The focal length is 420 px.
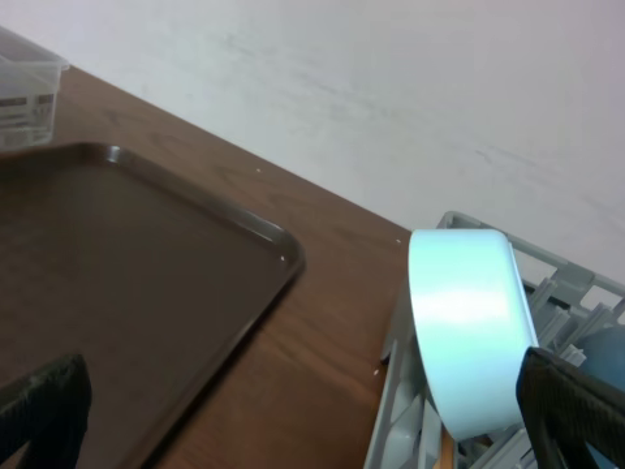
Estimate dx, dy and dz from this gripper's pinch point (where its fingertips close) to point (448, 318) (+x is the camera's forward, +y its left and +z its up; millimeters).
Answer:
(102, -65, -4)

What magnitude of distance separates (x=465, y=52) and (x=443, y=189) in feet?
0.575

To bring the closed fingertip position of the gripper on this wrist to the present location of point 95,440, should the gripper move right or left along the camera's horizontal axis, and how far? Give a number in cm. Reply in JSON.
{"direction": "left", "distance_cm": 11.8}

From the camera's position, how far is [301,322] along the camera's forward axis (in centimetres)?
37.8

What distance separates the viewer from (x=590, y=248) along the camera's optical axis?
1.794 ft

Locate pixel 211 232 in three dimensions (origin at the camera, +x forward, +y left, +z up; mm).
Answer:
(445, 107, 2)

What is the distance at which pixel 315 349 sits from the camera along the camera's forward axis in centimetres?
35.6

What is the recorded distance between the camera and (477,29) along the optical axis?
511 mm

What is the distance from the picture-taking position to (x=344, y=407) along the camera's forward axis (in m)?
0.316

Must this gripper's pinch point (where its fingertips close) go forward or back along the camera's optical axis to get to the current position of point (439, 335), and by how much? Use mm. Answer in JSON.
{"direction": "forward", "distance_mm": 101}

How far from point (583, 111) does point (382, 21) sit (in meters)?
0.268

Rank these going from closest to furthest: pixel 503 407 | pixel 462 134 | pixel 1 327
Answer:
pixel 503 407
pixel 1 327
pixel 462 134

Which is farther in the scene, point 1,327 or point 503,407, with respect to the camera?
point 1,327

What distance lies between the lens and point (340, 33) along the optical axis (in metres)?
0.566

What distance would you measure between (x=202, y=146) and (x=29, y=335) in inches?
16.21

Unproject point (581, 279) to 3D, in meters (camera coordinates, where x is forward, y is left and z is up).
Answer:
(0.440, -0.278, -0.046)

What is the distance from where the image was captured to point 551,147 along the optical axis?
0.525 m

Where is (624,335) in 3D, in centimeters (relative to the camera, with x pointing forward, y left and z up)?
(33.4, -24.4, -7.9)

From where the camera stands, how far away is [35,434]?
7.5cm

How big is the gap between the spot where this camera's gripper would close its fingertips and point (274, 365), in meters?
0.243

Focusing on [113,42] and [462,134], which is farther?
[113,42]

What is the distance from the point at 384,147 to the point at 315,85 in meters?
0.133

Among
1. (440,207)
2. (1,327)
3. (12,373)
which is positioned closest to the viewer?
(12,373)

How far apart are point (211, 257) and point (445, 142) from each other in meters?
0.349

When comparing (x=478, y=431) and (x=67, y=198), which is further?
(x=67, y=198)

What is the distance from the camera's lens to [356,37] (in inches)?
22.10
